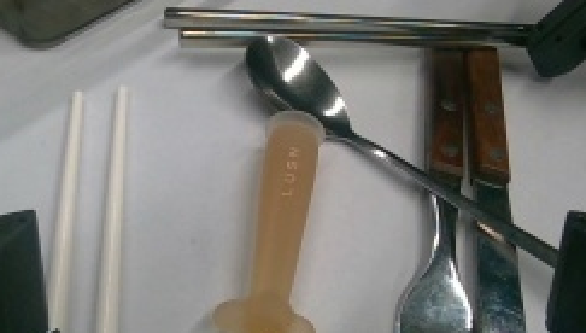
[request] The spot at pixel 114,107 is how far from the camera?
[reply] Approximately 19.2 centimeters.
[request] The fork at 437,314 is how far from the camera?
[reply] Approximately 15.6 centimeters.
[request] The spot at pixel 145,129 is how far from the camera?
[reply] Approximately 18.8 centimeters.
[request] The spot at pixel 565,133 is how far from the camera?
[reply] Approximately 23.8 centimeters.
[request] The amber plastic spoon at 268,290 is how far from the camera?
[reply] Approximately 14.1 centimeters.
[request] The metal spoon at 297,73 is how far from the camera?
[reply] Approximately 20.5 centimeters.
